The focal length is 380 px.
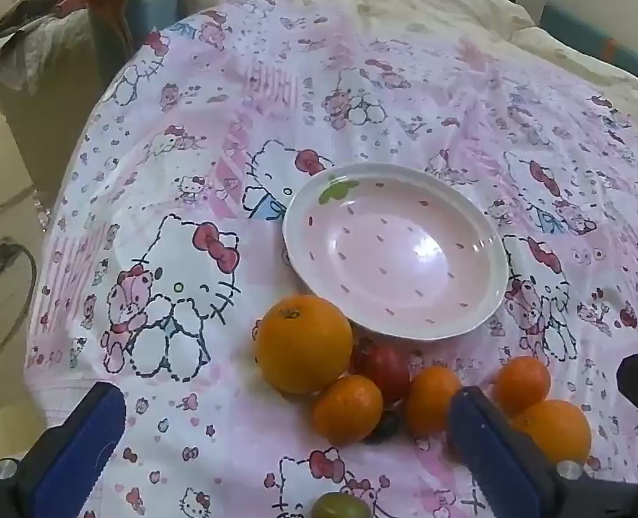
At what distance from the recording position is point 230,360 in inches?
9.28

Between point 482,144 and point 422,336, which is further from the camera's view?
point 482,144

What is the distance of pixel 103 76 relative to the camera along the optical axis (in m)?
0.446

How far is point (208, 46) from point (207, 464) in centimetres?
51.4

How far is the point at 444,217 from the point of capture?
366 mm

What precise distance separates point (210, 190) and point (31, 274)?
815 mm

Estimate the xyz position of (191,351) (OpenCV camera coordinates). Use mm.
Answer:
(-81, 59, 230)

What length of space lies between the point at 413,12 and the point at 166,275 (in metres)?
1.092

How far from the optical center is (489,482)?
0.076m

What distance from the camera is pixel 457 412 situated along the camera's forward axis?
0.099m

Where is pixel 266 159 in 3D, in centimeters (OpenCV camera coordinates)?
(-5.3, -10.4, 38.7)

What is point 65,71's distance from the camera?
1.832 feet

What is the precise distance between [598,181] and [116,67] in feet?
2.266

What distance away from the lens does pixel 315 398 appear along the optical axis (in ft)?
0.768

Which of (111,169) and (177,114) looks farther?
(177,114)

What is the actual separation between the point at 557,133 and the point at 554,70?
1.728 feet

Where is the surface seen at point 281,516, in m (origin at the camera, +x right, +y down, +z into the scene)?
(-0.018, 0.142, 0.176)

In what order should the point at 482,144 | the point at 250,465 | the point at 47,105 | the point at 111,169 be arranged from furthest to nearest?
1. the point at 47,105
2. the point at 482,144
3. the point at 111,169
4. the point at 250,465

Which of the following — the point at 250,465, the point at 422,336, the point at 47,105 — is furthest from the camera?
the point at 47,105

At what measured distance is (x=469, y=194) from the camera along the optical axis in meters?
0.412

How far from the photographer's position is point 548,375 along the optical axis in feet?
0.773

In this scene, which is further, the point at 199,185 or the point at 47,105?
the point at 47,105

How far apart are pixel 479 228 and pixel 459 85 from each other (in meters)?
0.350
